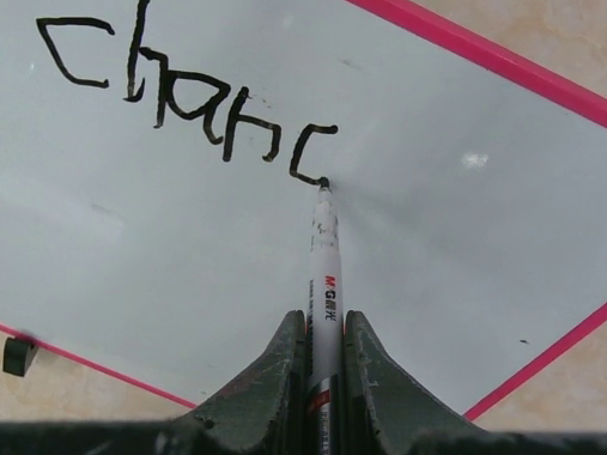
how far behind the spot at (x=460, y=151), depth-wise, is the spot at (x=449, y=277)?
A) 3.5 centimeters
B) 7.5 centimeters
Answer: A) 3.5 centimeters
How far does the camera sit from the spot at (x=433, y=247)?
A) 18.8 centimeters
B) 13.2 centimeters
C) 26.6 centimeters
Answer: A) 18.8 centimeters
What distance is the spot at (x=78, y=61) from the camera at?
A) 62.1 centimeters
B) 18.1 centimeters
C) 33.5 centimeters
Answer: B) 18.1 centimeters
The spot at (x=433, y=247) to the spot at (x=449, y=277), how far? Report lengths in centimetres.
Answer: 1.6 centimeters.
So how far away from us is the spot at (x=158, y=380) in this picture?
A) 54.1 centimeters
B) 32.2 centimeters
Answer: B) 32.2 centimeters
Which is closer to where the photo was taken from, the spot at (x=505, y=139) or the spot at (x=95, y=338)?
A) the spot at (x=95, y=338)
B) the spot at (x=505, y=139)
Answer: B) the spot at (x=505, y=139)
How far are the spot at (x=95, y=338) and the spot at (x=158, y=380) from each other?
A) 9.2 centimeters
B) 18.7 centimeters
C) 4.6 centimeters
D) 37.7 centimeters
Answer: C) 4.6 centimeters
